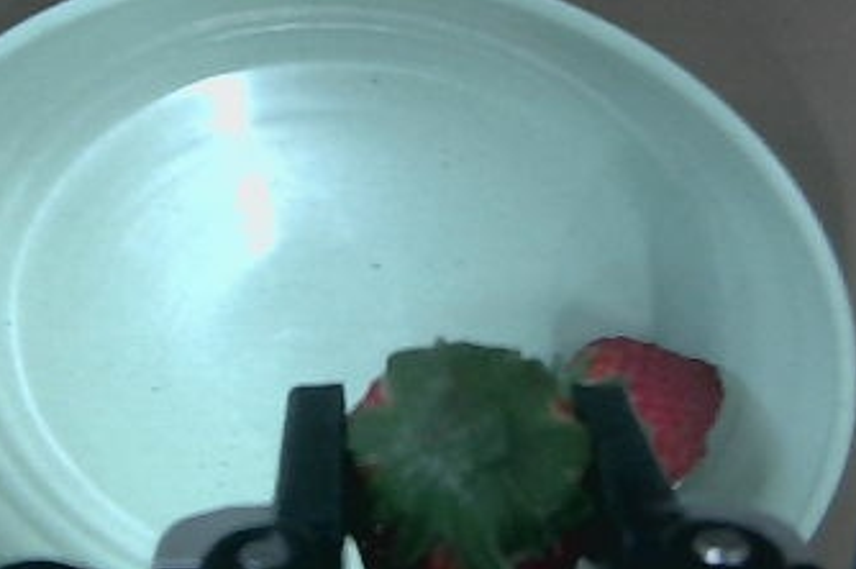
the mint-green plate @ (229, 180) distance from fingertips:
85 mm
